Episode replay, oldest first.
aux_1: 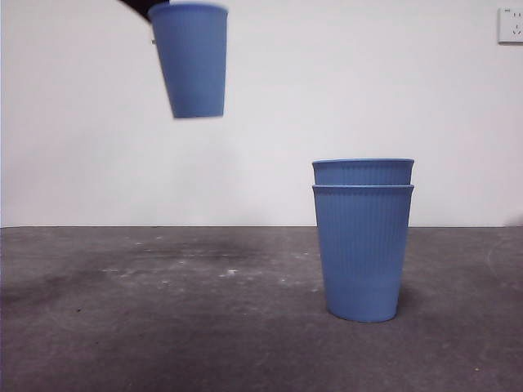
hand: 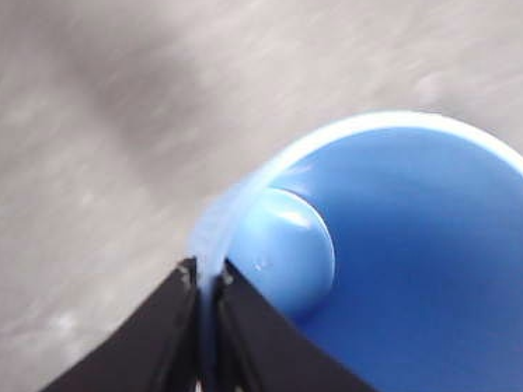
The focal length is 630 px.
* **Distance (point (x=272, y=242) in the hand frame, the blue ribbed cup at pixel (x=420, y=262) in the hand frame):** 2 in
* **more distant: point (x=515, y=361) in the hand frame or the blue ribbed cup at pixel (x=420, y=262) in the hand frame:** the blue ribbed cup at pixel (x=420, y=262) in the hand frame
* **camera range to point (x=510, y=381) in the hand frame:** 6 in
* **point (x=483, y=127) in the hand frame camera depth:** 18 in
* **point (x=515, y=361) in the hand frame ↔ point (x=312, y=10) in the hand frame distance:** 14 in
